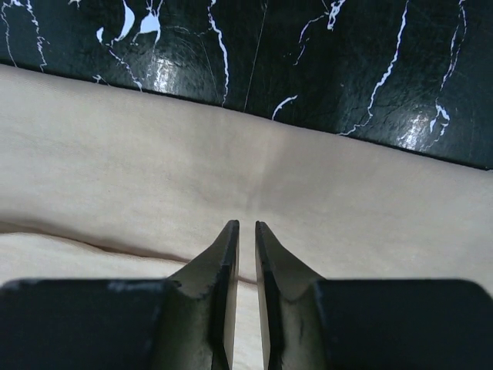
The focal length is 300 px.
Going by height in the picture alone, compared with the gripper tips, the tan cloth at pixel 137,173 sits higher.
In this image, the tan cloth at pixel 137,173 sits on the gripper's left.
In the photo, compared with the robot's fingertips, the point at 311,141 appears higher.
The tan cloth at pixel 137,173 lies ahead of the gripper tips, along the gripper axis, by 28 millimetres.
